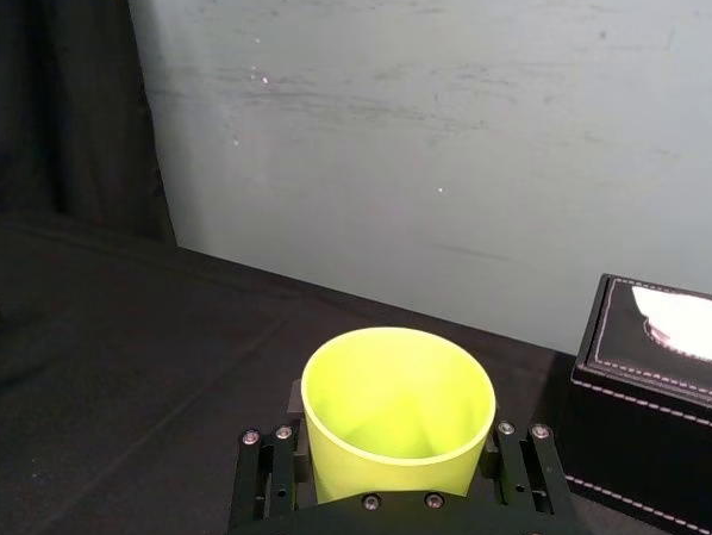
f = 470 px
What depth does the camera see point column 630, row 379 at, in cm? 24.1
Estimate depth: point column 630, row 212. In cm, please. 56.7
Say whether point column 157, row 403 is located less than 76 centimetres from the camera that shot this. Yep
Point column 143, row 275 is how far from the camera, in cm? 55.8
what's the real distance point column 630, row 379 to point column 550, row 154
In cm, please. 41.4
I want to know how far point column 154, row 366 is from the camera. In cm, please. 40.6
